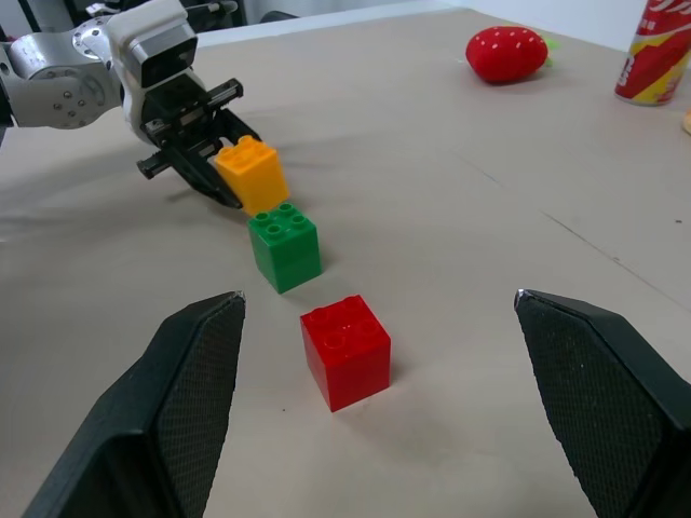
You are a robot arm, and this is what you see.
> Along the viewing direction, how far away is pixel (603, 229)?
27.3 cm, roughly.
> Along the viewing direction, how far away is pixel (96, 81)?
31.5 cm, roughly.
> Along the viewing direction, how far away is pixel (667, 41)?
38.5 cm, roughly.
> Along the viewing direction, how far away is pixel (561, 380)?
8.2 cm, roughly.
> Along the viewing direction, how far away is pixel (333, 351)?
17.2 cm, roughly.
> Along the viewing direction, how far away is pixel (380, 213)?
29.8 cm, roughly.
